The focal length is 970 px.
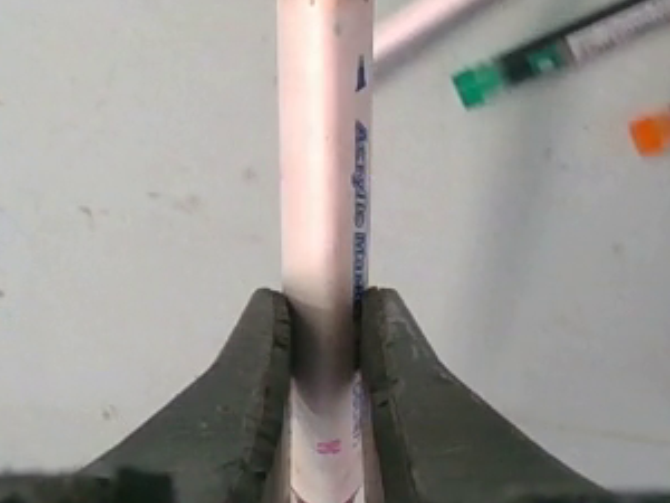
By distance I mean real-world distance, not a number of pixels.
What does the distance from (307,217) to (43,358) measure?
159 millimetres

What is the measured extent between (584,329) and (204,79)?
12.1 cm

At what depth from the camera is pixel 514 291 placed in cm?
25.9

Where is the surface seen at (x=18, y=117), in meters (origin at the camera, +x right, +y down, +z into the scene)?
(-0.081, -0.034, 0.244)

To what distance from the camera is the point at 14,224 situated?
0.831ft

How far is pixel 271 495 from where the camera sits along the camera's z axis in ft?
0.29

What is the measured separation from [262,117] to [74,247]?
6.1 cm

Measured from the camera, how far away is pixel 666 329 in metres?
0.26

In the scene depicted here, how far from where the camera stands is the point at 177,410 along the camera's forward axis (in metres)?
0.10

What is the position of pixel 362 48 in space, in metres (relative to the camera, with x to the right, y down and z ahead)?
(0.003, -0.026, 0.121)

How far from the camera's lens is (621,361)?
0.873 feet

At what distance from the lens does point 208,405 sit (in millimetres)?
98

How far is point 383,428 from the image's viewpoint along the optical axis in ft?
0.31

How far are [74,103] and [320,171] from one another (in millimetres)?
134

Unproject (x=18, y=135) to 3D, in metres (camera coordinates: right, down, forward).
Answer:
(-0.081, -0.030, 0.245)

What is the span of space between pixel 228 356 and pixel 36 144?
0.498ft

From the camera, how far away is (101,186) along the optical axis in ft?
0.82

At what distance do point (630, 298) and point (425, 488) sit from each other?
0.648 ft
